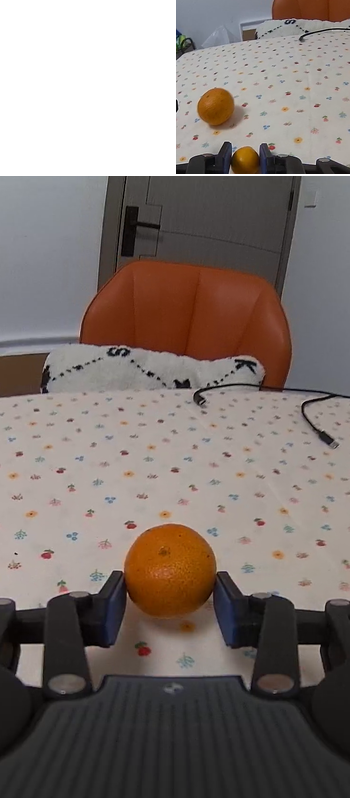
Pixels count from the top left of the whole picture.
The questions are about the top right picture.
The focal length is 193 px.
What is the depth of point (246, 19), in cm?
160.6
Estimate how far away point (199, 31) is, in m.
1.752
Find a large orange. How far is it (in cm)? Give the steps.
Location: (216, 106)
Endpoints: (202, 120), (229, 93)
Size in pixels = √((229 - 202)² + (120 - 93)²) = 38 px
Physical size ≈ 4.4 cm
Depth = focal length × physical size / size in pixels = 193 × 4.4 / 38 = 22.3 cm
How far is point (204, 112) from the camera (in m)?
0.208
